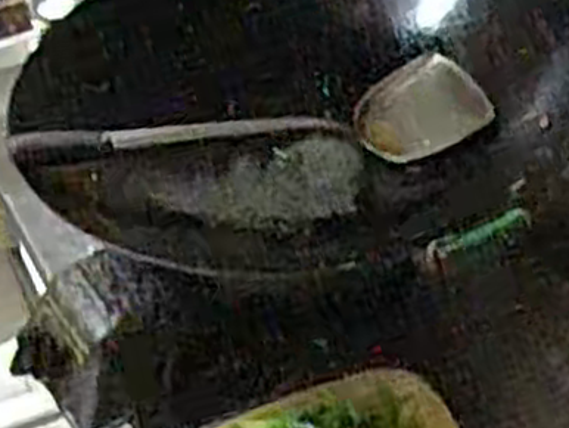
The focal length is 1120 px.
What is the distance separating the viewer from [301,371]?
94.1cm

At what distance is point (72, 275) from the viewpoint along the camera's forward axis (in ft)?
3.146

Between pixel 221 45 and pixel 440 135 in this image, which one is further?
pixel 221 45

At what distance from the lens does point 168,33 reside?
1203 millimetres

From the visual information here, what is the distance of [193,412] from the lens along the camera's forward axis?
3.101 ft

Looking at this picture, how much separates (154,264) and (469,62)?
370mm

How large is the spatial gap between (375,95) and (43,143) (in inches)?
11.71

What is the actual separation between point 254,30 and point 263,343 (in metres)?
0.384

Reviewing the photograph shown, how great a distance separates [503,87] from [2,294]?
3.835 feet

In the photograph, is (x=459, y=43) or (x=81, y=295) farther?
(x=459, y=43)

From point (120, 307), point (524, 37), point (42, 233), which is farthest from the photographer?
point (42, 233)

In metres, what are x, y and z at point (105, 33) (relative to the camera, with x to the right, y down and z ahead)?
(-0.197, -0.199, 1.226)

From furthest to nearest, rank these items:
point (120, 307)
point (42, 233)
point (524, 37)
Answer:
point (42, 233), point (524, 37), point (120, 307)

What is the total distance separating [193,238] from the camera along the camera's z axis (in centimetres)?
93.7

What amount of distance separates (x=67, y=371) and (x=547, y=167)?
1.434 ft

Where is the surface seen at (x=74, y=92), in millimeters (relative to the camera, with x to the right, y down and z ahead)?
(-240, -139, 1279)

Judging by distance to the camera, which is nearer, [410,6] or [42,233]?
[410,6]

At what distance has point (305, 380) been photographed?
0.934 m

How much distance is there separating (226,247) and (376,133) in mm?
168

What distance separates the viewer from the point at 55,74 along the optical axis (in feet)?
4.202

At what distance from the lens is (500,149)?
3.174 feet

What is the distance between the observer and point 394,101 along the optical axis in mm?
1004

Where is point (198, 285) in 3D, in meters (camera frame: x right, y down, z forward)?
(-0.072, 0.059, 0.945)
